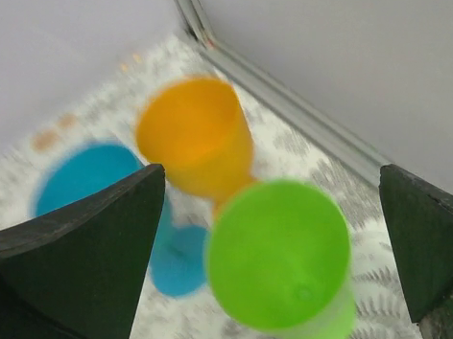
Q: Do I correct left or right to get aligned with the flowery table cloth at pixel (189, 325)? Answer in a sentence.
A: Relative to the end effector, the flowery table cloth at pixel (189, 325) falls on the left.
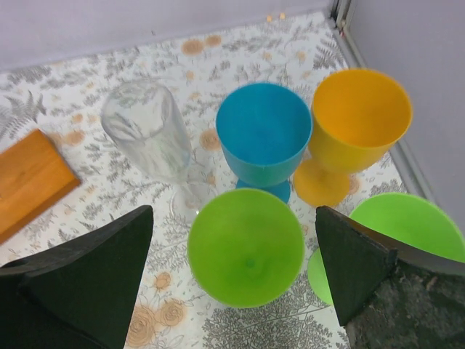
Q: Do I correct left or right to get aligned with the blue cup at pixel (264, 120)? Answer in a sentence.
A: Relative to the end effector, the blue cup at pixel (264, 120) falls on the right.
